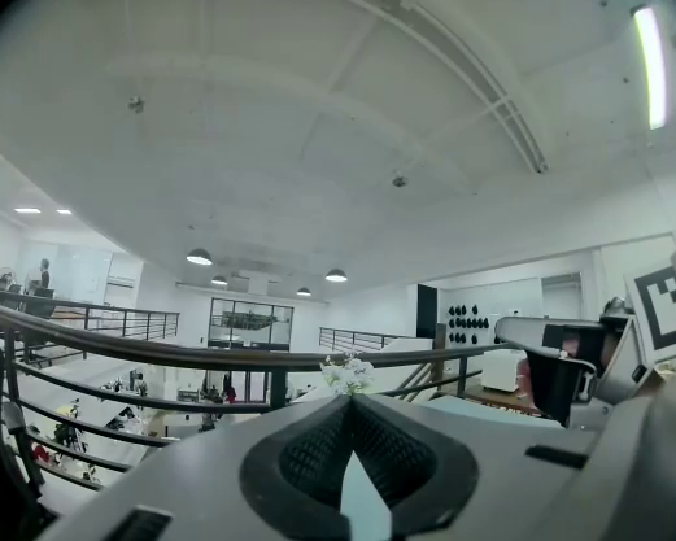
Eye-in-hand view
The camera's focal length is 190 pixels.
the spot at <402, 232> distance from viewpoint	4.10m
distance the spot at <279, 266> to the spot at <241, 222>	2.41m
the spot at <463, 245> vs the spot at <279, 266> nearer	the spot at <463, 245>
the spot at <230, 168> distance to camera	2.85m
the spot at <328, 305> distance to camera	6.82m
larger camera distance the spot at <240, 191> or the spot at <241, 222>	the spot at <241, 222>
